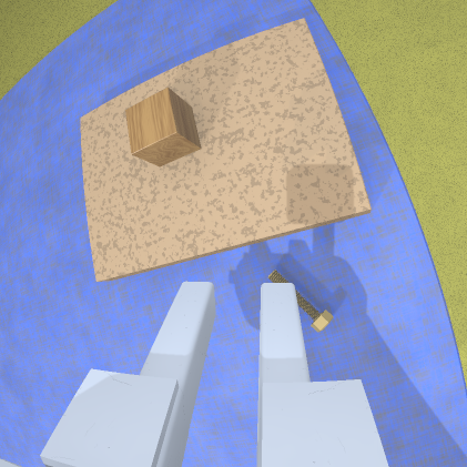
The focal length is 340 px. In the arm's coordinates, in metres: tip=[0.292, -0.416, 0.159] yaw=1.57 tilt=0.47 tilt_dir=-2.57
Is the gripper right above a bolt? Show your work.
Bolt: at (306, 306)
Spot straight below the gripper: (301, 276)
Error right in the picture ≈ 0.007 m
Error up in the picture ≈ -0.023 m
Picture right, in the arm's axes = (cos(yaw), sin(yaw)) = (cos(1.57), sin(1.57)) = (0.001, 1.000)
Picture up, in the arm's axes = (-sin(yaw), cos(yaw)) = (-1.000, 0.001)
Move = error right * picture right + error up * picture up = 0.007 * (0.001, 1.000) + (-0.023) * (-1.000, 0.001) = (0.023, 0.007) m
Goal = tip + move = (0.292, -0.416) + (0.023, 0.007) = (0.315, -0.409) m
Length of the move = sqrt(0.023^2 + 0.007^2) = 0.024 m
Lined up (within 0.02 m)? 0.024 >= 0.02, so no
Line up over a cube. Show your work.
Cube: at (162, 129)
Spot straight below the gripper: (301, 276)
Error right in the picture ≈ -0.093 m
Error up in the picture ≈ 0.111 m
Picture right, in the arm's axes = (cos(yaw), sin(yaw)) = (cos(1.57), sin(1.57)) = (0.001, 1.000)
Picture up, in the arm's axes = (-sin(yaw), cos(yaw)) = (-1.000, 0.001)
Move = error right * picture right + error up * picture up = -0.093 * (0.001, 1.000) + 0.111 * (-1.000, 0.001) = (-0.111, -0.093) m
Goal = tip + move = (0.292, -0.416) + (-0.111, -0.093) = (0.181, -0.509) m
Length of the move = sqrt((-0.111)^2 + (-0.093)^2) = 0.145 m
Lined up before the move (within 0.02 m)? 0.145 >= 0.02, so no
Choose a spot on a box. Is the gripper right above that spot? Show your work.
Box: at (240, 166)
Spot straight below the gripper: (301, 276)
Error right in the picture ≈ -0.045 m
Error up in the picture ≈ 0.087 m
Picture right, in the arm's axes = (cos(yaw), sin(yaw)) = (cos(1.57), sin(1.57)) = (0.001, 1.000)
Picture up, in the arm's axes = (-sin(yaw), cos(yaw)) = (-1.000, 0.001)
Move = error right * picture right + error up * picture up = -0.045 * (0.001, 1.000) + 0.087 * (-1.000, 0.001) = (-0.087, -0.045) m
Goal = tip + move = (0.292, -0.416) + (-0.087, -0.045) = (0.205, -0.461) m
Length of the move = sqrt((-0.087)^2 + (-0.045)^2) = 0.098 m
Lined up (within 0.02 m)? 0.098 >= 0.02, so no
